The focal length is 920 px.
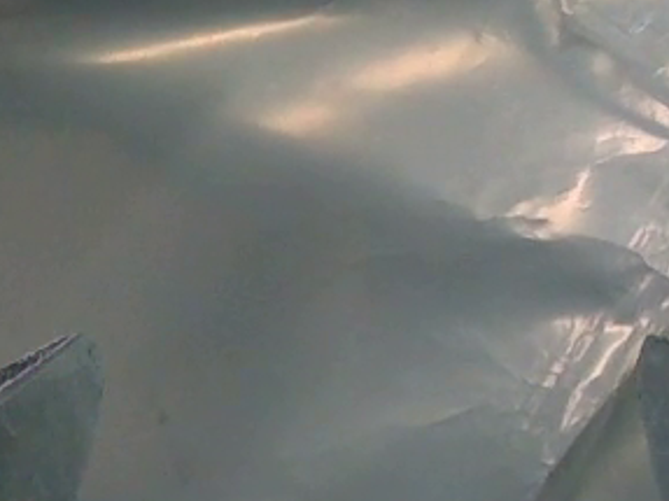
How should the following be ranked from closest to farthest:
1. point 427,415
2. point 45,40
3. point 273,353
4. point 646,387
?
point 646,387 → point 45,40 → point 273,353 → point 427,415

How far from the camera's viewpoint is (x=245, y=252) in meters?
0.29

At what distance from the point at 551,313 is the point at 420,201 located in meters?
0.07

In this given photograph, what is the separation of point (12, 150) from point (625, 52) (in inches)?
7.57

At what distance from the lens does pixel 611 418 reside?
0.35 m

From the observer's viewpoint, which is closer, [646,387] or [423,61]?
[646,387]

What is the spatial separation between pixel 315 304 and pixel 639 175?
0.395 feet

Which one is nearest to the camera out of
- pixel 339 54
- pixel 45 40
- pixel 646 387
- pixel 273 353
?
pixel 646 387

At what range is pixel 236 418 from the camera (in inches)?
12.21

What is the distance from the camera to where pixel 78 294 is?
0.924 feet

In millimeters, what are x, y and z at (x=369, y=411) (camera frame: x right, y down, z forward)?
(12, 56, 321)

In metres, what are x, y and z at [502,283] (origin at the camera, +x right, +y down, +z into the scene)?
(0.058, 0.011, 0.315)

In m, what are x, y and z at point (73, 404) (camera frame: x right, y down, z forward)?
(-0.039, 0.023, 0.140)

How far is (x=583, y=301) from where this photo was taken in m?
0.33

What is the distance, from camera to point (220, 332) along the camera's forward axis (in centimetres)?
29.7

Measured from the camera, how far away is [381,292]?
1.002 ft

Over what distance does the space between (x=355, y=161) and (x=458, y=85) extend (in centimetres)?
4.0

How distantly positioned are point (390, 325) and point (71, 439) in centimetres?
18.2

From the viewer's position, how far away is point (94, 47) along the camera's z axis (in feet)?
0.84

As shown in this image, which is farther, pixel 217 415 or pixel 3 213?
pixel 217 415

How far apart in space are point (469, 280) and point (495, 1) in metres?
0.09

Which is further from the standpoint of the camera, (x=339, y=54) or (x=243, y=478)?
(x=243, y=478)

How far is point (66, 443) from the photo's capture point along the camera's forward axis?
5.40 inches
